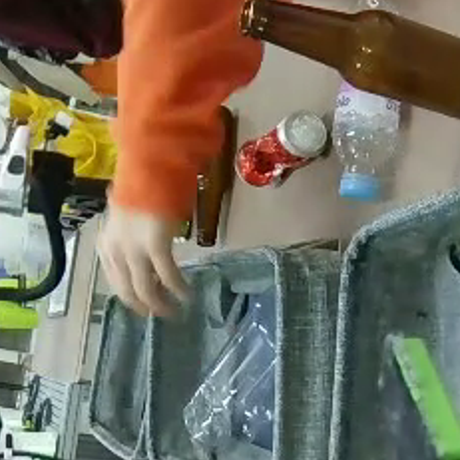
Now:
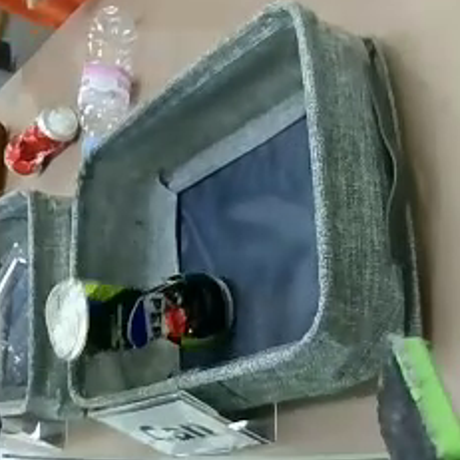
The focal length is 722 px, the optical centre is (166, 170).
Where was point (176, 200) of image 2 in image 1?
out of view
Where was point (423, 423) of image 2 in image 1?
on the gripper
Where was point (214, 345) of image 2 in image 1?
out of view
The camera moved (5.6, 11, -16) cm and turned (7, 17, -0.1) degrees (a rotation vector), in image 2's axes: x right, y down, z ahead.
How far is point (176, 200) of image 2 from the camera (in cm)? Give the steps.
Match in image 1: out of view, so can't triangulate
Depth ≈ 63.0 cm
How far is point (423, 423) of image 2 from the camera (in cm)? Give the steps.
Match in image 1: it moves with the camera, so can't triangulate
Depth ≈ 10.7 cm
